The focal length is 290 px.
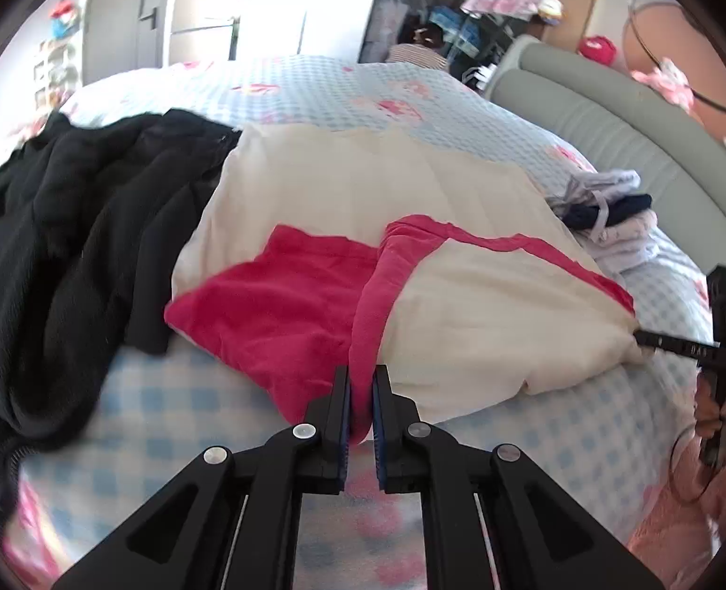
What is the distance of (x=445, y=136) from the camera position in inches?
21.20

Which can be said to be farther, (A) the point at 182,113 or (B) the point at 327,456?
(A) the point at 182,113

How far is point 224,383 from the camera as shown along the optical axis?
134 millimetres

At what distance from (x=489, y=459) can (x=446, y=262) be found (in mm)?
166

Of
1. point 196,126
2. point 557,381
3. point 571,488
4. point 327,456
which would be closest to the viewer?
point 327,456

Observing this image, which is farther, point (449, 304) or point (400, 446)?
point (449, 304)

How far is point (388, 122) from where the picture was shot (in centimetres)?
49.9

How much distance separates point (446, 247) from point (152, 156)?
36.2 cm

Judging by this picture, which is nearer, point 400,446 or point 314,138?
point 400,446

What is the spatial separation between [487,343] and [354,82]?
82.3 centimetres

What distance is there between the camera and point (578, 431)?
0.528 feet

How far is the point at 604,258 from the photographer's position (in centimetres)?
35.9

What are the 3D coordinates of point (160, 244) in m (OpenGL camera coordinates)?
(-0.122, 0.031, -0.142)

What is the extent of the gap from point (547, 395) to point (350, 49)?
2.037 m

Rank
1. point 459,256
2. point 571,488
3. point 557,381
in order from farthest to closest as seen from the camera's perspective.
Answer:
point 459,256
point 557,381
point 571,488

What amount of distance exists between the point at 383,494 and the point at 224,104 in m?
0.632

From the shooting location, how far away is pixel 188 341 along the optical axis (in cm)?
14.2

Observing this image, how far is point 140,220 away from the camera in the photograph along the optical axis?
0.456 ft

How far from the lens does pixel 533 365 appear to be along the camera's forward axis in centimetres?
16.6

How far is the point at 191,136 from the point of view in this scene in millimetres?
303

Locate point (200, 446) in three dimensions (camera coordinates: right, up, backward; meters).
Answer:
(-0.078, -0.073, -0.109)

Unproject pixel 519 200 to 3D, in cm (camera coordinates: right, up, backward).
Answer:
(25.6, 15.4, -40.6)

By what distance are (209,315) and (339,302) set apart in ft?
0.248
